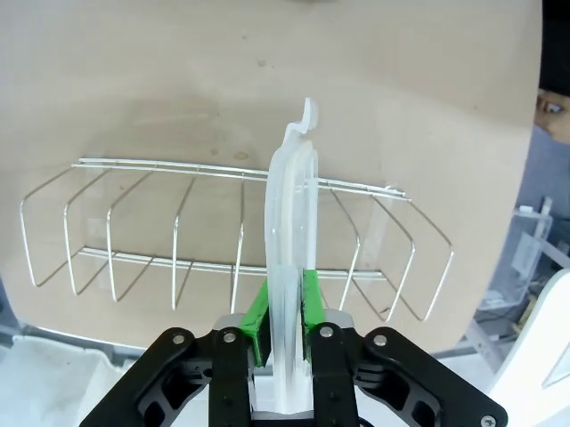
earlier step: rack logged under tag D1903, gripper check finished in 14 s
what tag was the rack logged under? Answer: D1903
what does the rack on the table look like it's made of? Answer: shiny metal wire
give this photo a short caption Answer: gripper holding a translucent item by a wire rack
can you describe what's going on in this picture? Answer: a black gripper with green finger pads is holding a thin, translucent whitish item upright over a tan tabletop. a wire rack with a row of bent dividers sits on the table behind it. there's some clutter around the edges, including white and clear plastic-looking things.
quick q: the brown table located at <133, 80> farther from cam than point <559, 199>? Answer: No.
